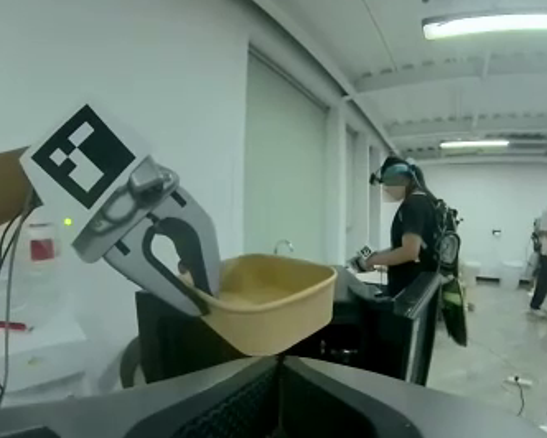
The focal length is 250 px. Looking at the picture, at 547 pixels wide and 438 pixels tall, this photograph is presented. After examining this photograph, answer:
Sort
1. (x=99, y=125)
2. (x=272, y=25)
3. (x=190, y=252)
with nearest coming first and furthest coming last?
(x=99, y=125) < (x=190, y=252) < (x=272, y=25)

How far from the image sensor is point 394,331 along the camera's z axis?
26.6cm

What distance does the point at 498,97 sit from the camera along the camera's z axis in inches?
95.04

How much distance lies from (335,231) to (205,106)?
2.002 metres

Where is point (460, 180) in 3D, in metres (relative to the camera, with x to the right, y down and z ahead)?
(3.482, -0.776, 3.992)

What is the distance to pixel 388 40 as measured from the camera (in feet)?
6.301

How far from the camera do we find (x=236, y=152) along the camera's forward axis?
1532 mm

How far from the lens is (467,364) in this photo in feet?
5.067

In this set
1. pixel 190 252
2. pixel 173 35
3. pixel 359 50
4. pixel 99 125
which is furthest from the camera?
pixel 359 50

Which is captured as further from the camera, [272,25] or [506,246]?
[506,246]

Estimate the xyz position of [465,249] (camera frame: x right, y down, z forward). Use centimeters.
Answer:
(360.9, 53.2, 395.9)

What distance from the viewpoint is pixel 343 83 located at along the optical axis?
8.078ft

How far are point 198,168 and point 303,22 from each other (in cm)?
160.7

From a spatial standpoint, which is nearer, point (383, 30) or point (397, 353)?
point (397, 353)

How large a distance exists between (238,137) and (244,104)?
243 mm

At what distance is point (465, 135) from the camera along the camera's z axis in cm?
332.9

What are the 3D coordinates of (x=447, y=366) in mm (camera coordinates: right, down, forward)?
(1420, 1196, 1583)

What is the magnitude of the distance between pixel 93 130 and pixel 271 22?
7.266ft

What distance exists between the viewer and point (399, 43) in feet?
6.361

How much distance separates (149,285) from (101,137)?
121 millimetres

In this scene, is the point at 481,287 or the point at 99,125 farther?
the point at 481,287

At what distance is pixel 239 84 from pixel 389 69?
1.884 meters

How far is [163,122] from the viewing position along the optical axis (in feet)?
3.723
